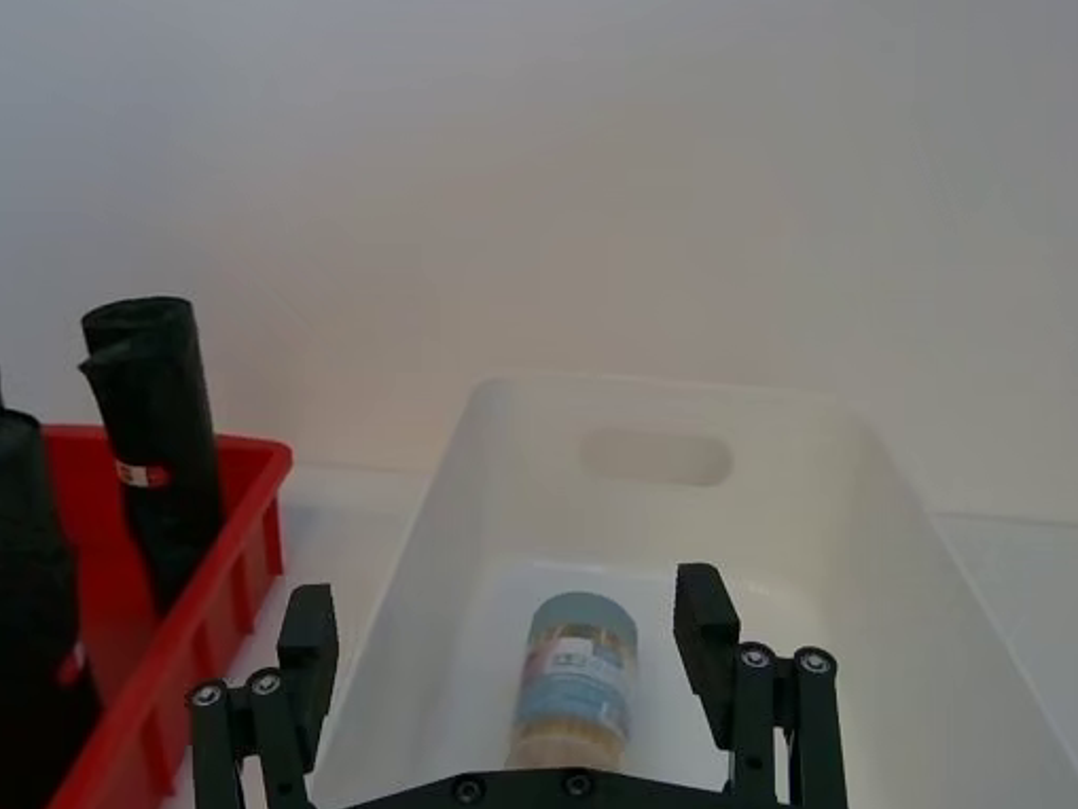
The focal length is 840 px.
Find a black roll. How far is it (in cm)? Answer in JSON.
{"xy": [142, 369], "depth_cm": 35.6}
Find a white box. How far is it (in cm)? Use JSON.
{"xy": [577, 481], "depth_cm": 44.4}
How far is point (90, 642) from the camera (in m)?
0.41
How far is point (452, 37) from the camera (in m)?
0.45
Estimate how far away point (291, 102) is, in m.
0.47
